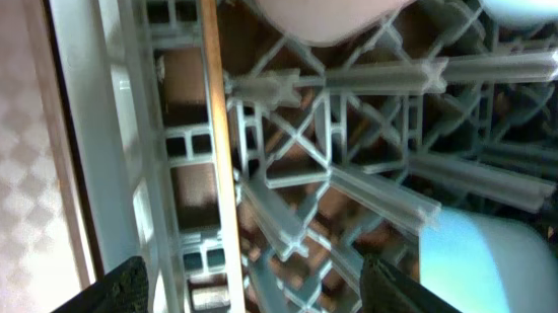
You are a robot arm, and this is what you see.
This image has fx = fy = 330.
What is the lateral distance, with direction, from the gripper tips to the light blue cup @ (491, 271)? -> right 9.5 cm
Given the gripper's current pointing direction, how far ahead of the fingertips is the light blue cup @ (491, 271)? -> ~2.6 cm
